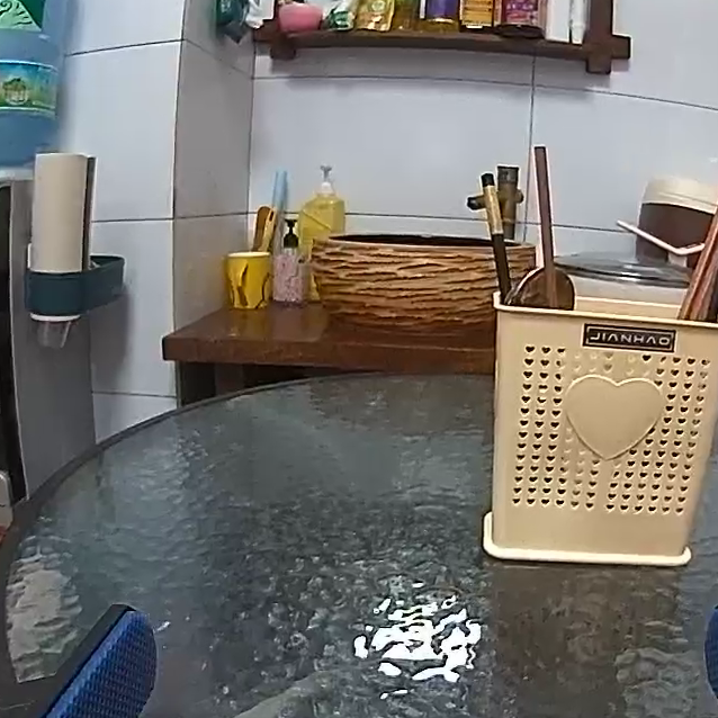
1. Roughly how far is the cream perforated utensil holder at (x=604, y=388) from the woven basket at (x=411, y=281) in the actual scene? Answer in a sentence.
The segment joining the cream perforated utensil holder at (x=604, y=388) and the woven basket at (x=411, y=281) has a length of 679 mm.
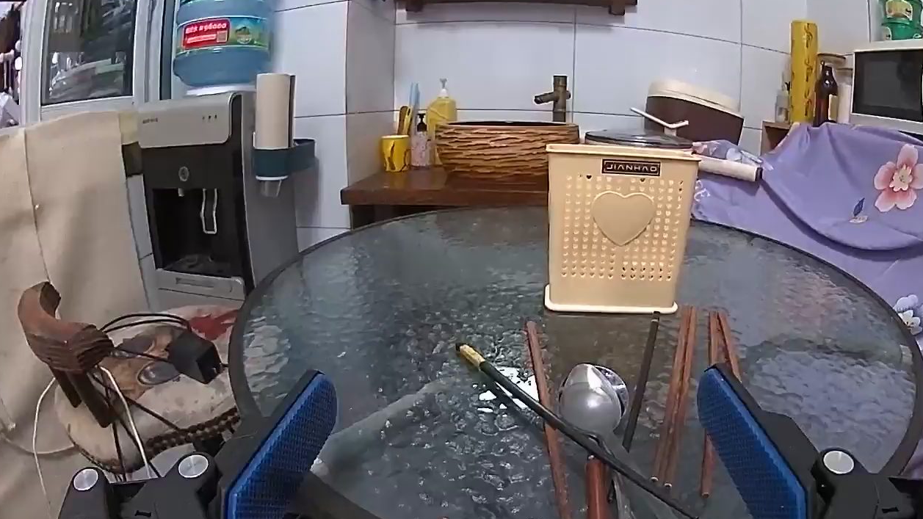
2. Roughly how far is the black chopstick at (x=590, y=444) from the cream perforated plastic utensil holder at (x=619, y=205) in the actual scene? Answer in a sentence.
The segment joining the black chopstick at (x=590, y=444) and the cream perforated plastic utensil holder at (x=619, y=205) has a length of 224 mm.
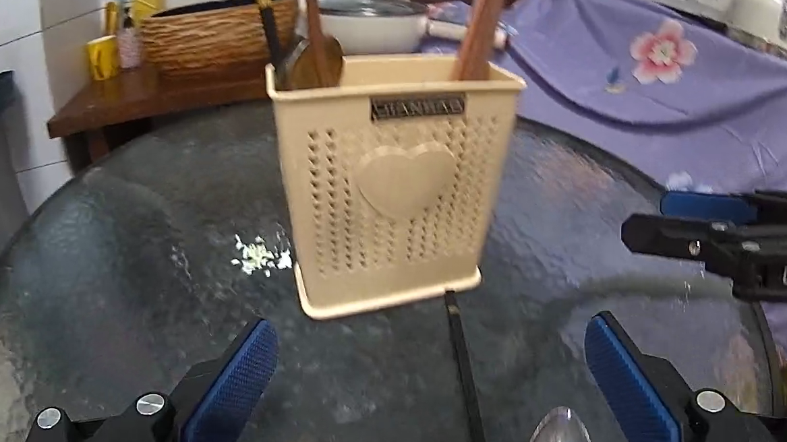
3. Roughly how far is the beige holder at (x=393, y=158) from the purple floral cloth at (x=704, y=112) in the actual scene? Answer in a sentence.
The segment joining the beige holder at (x=393, y=158) and the purple floral cloth at (x=704, y=112) has a length of 718 mm.
